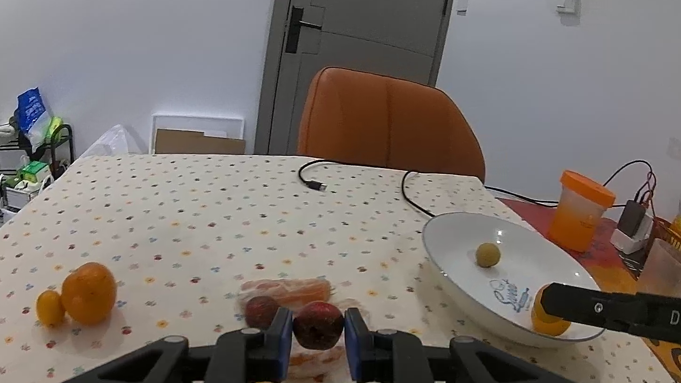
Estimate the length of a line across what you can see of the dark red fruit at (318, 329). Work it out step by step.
Actual span ~ 2.0 cm
Endpoints: (318, 301), (318, 349)
Apparent span = 349 - 301 = 48 px
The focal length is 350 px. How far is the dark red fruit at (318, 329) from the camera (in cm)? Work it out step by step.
Distance from the camera = focal length * actual span / apparent span = 350 * 2.0 / 48 = 14.6 cm
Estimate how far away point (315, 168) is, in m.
0.526
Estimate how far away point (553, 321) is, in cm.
24.0
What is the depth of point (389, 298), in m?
0.281
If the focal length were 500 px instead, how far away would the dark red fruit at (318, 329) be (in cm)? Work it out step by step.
Distance from the camera = focal length * actual span / apparent span = 500 * 2.0 / 48 = 20.8 cm
